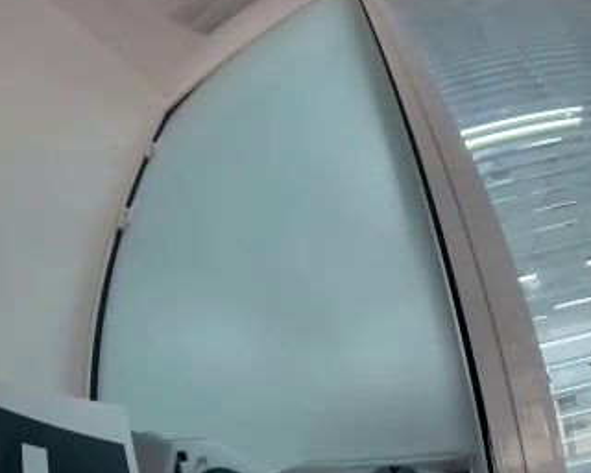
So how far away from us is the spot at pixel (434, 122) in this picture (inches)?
13.0
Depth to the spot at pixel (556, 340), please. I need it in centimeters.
14.6
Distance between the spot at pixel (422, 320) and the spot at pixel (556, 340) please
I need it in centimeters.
12.9
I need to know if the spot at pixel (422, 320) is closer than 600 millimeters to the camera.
Yes.
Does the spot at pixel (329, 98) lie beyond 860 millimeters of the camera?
No.
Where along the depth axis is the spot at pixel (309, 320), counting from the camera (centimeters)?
32.7
